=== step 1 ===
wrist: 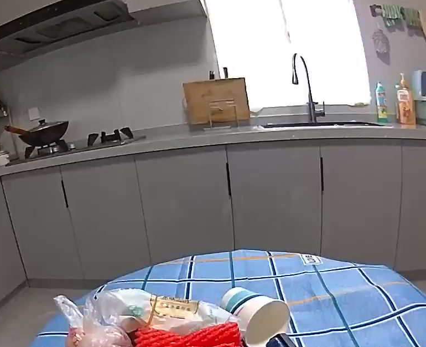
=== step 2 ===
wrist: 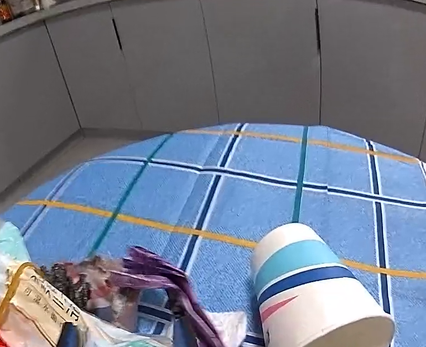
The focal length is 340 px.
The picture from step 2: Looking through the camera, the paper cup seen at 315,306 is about 0.15 metres away.
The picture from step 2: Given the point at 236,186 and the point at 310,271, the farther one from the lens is the point at 236,186.
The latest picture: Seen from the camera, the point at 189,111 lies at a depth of 1.51 metres.
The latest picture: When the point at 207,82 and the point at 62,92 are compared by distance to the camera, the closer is the point at 207,82.
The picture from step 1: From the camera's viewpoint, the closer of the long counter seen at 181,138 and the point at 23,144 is the long counter seen at 181,138.
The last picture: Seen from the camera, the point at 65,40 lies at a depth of 1.49 metres.
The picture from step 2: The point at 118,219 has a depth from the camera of 0.29 metres.
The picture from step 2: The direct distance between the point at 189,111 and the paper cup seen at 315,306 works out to 1.41 metres.
